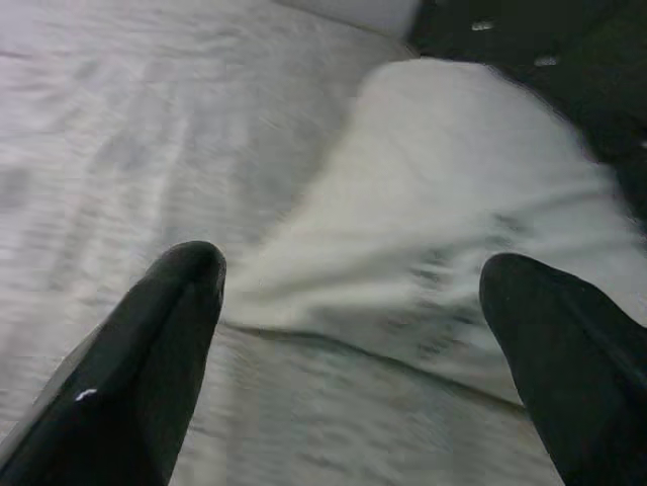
Who's farther from the camera here, the pillow at column 445, row 233 or point column 239, row 454? Use a full sentence.

In this photo, of the pillow at column 445, row 233 and point column 239, row 454, the more distant one is the pillow at column 445, row 233.

Which is more close to camera, point column 414, row 213 or point column 245, row 111? Use a full sentence.

Between point column 245, row 111 and point column 414, row 213, the nearer to the camera turns out to be point column 414, row 213.

Report the point-to-point distance between the pillow at column 445, row 233 and point column 258, row 357. I need it in metres. Use a full sentence.

The real-world distance between the pillow at column 445, row 233 and point column 258, row 357 is approximately 0.169 m.

Quick one: depth of point column 258, row 357? I need it in metres. Use a full sentence.

In camera coordinates, point column 258, row 357 has a depth of 0.311 m.

Range to point column 265, row 340? I need it in metres. Use a full sentence.

From the look of it, point column 265, row 340 is 0.325 m from the camera.

